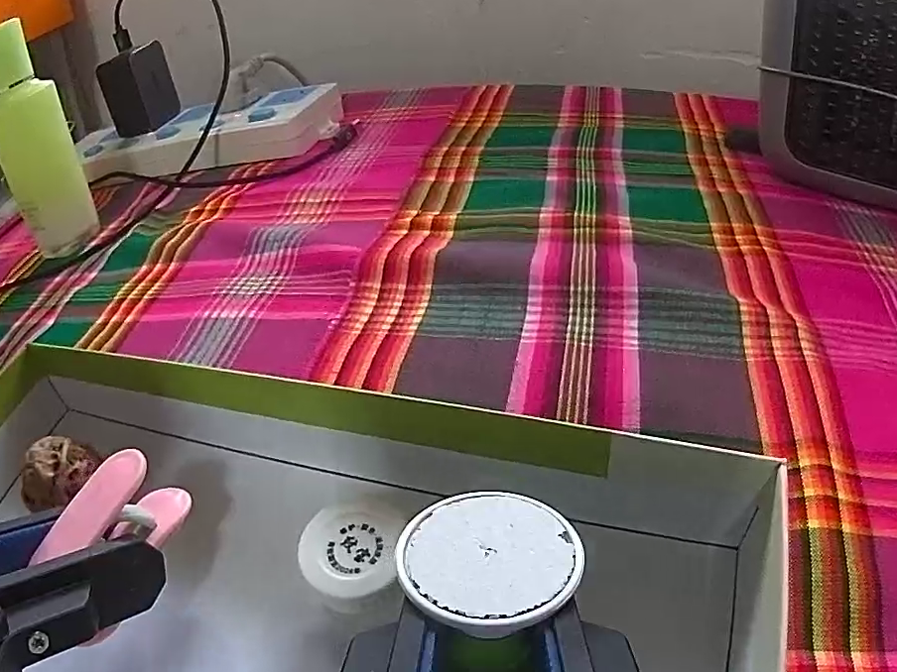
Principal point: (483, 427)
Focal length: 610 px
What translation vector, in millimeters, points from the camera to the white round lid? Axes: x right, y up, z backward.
[2, -24, -107]
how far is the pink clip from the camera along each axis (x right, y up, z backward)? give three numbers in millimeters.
[-84, -17, -120]
